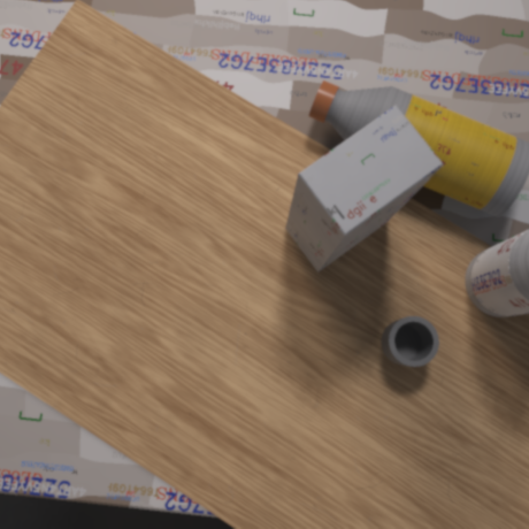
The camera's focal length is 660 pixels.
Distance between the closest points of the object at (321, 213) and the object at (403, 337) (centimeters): 6.5 centimetres
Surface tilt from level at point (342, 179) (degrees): 0°
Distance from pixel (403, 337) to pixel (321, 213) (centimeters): 17.4 centimetres
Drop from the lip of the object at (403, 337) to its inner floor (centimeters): 3.2 centimetres
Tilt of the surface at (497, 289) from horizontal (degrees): 90°
